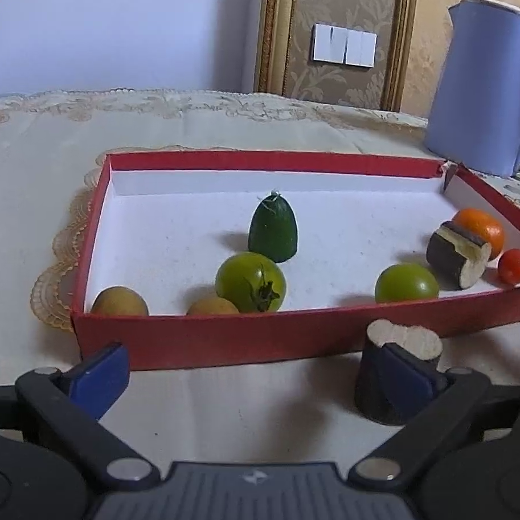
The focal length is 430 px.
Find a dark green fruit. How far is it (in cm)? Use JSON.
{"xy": [273, 227], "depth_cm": 24.5}
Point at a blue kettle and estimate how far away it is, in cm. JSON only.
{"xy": [482, 125], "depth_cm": 46.7}
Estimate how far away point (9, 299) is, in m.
0.201
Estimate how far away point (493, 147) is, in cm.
47.2
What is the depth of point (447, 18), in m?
0.995
